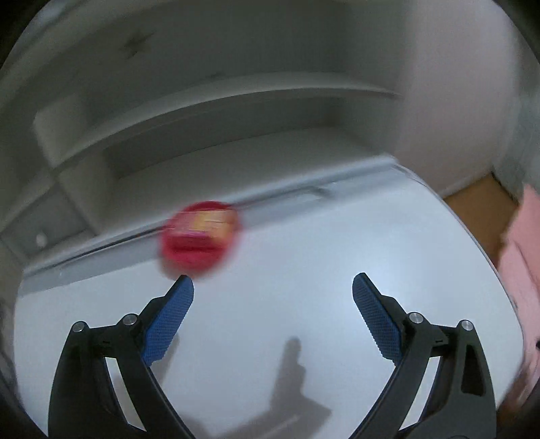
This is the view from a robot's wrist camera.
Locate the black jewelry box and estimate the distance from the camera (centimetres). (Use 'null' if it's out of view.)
null

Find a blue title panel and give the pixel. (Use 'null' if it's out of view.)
null

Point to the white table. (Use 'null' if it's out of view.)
(303,270)

